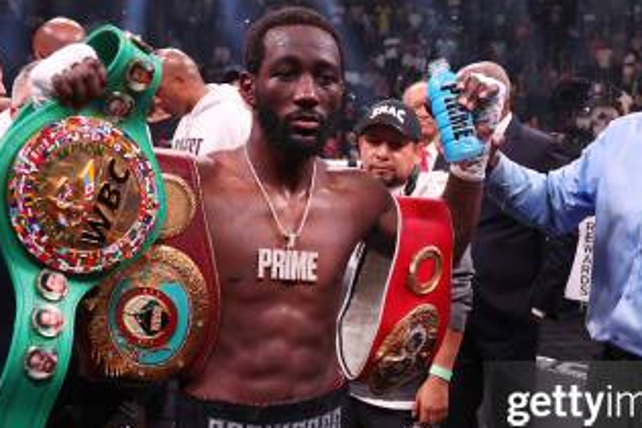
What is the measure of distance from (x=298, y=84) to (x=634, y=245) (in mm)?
883

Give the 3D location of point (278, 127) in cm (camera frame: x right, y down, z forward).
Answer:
(-8, -16, 167)

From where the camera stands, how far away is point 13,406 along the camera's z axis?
1.43 metres

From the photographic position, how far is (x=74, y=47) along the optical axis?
1430mm

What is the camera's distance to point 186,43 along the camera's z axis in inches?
569

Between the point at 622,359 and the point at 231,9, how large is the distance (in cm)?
1371

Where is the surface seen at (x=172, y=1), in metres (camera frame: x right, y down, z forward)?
(-2.41, -3.45, 14.60)

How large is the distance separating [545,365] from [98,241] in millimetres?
4811

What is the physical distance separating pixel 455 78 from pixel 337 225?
1.31ft

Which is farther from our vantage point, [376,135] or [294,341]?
[376,135]

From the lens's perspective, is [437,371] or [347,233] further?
[437,371]

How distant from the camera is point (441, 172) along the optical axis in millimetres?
3328

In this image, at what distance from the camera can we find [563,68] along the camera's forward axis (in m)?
16.6

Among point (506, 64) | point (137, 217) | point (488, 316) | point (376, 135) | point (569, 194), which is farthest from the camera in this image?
point (506, 64)

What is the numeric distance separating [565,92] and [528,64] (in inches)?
454

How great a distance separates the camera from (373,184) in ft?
6.15

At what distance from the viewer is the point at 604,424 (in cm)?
196

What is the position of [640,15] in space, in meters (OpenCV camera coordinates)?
(6.40, -3.97, 17.33)

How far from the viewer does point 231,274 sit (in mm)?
1666

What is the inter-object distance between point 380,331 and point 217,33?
1343 centimetres

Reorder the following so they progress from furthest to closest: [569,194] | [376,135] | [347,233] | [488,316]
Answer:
[488,316] > [376,135] > [569,194] > [347,233]

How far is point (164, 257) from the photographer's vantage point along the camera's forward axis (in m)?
1.53

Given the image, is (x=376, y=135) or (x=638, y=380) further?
(x=376, y=135)
